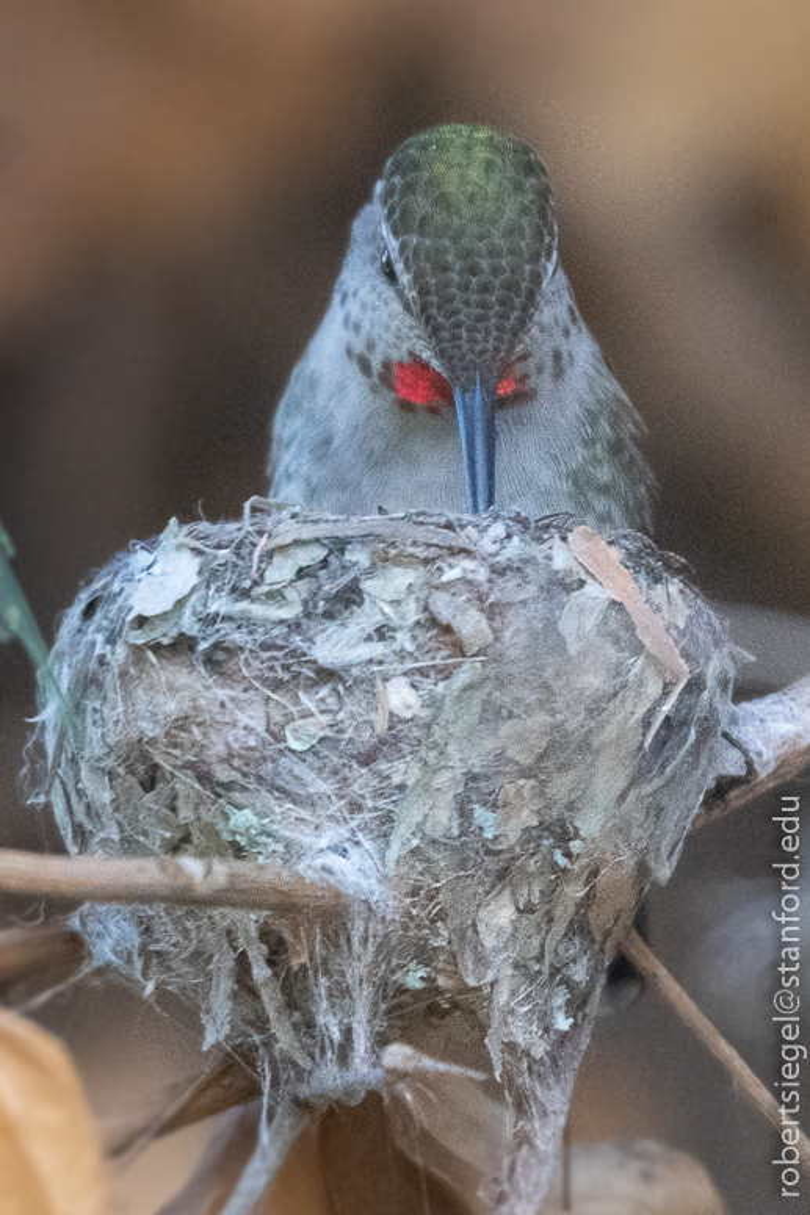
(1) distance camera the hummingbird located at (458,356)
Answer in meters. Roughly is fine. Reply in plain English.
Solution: Seen from the camera, the hummingbird located at (458,356) lies at a depth of 0.09 meters.
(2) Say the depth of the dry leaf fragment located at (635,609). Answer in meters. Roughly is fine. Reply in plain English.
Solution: From the lens, the dry leaf fragment located at (635,609) is about 0.09 meters away.
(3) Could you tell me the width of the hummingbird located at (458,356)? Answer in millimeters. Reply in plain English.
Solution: A gripper closing on the hummingbird located at (458,356) needs an opening of about 27 millimeters.
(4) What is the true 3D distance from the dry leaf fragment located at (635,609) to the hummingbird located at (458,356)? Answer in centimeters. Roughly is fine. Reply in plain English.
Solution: The straight-line distance between the dry leaf fragment located at (635,609) and the hummingbird located at (458,356) is 2 centimeters.
